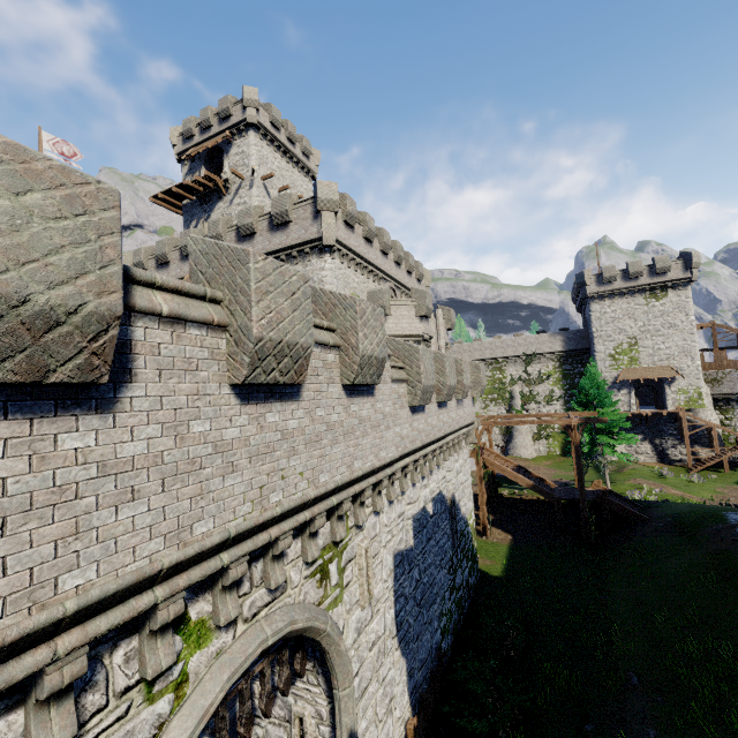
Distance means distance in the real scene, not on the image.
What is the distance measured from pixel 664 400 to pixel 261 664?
49.7 metres

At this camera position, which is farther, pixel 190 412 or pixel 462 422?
pixel 462 422

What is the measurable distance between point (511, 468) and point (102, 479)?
2813 centimetres

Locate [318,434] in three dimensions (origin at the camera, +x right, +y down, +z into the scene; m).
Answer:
(-0.92, 1.20, 6.79)

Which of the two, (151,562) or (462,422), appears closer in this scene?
(151,562)

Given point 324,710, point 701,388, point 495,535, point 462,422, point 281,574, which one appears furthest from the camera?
point 701,388

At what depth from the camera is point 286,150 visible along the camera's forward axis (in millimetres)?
38156

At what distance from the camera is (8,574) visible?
287 cm

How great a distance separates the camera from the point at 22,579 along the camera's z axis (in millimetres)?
2939

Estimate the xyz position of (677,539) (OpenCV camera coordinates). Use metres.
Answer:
(16.10, 8.88, 19.27)

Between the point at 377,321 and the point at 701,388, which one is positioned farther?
the point at 701,388

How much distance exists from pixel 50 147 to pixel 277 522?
5626 cm

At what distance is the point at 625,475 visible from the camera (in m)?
36.0

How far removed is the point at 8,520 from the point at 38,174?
107 inches

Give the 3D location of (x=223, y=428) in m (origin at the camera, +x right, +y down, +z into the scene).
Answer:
(-1.92, 0.78, 4.85)

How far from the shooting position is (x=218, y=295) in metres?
5.00

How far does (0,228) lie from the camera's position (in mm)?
2613

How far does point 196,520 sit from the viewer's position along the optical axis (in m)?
4.38

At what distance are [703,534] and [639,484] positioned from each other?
1544cm

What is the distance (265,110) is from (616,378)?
47568 millimetres

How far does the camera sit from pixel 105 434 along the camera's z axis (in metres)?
3.58

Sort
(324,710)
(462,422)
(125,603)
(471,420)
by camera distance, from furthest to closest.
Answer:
(471,420) → (462,422) → (324,710) → (125,603)

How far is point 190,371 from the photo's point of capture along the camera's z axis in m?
4.49
